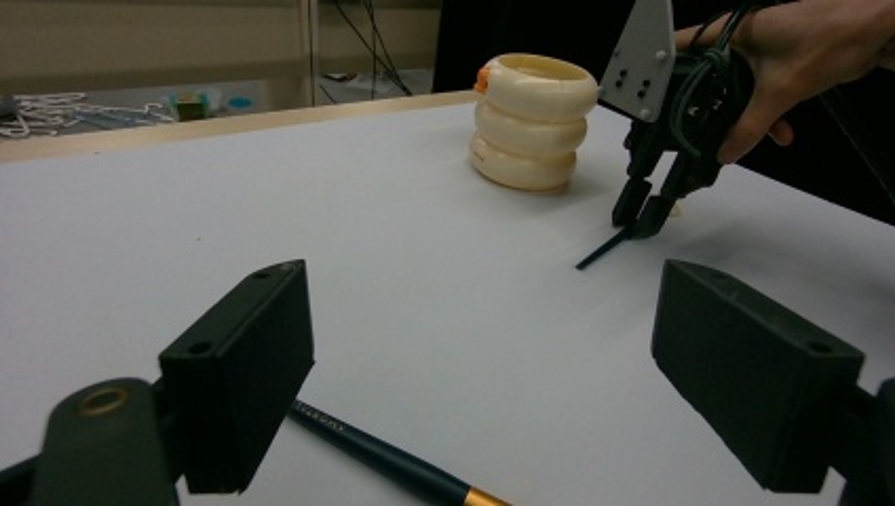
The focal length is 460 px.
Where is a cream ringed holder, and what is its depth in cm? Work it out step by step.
Pixel: (535, 121)
Endpoints: (475, 109), (586, 136)
Size in the image = sqrt((586 - 475)^2 + (136 - 109)^2) = 114 px
Physical size: about 9.9 cm
Distance from the camera = focal length * physical size / size in the image = 460 * 9.9 / 114 = 39.9 cm
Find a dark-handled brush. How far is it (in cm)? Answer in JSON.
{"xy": [602, 251], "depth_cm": 34.9}
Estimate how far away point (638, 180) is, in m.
0.36
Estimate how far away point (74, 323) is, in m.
0.23
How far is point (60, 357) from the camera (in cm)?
21.6
